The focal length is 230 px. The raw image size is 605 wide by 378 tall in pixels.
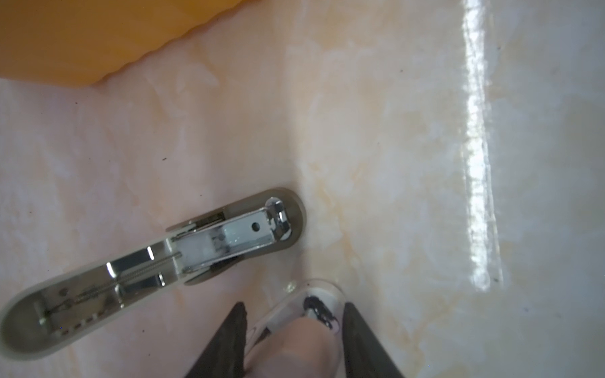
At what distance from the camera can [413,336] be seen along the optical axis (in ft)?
0.340

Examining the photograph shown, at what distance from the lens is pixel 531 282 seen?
0.089 meters

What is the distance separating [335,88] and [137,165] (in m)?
0.123

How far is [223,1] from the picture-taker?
0.303ft

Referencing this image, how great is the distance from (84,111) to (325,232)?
0.169m

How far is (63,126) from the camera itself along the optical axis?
0.479 ft

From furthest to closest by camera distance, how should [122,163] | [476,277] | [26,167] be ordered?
[26,167], [122,163], [476,277]

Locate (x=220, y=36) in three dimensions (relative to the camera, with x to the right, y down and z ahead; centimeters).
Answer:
(-4.1, -7.0, 10.8)

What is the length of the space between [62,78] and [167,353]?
0.163 meters

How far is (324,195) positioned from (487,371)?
96mm

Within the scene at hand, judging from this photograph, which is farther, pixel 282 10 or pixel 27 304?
pixel 282 10

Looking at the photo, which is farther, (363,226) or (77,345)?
(77,345)

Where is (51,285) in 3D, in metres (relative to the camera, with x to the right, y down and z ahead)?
(-0.087, 0.031, 0.074)

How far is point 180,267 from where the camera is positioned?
0.104m

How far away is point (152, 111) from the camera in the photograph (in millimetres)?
125

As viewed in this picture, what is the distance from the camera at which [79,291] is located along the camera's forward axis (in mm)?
78

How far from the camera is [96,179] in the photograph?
145mm

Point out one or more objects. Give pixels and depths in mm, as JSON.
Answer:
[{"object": "open grey stapler", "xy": [188, 251], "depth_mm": 103}]
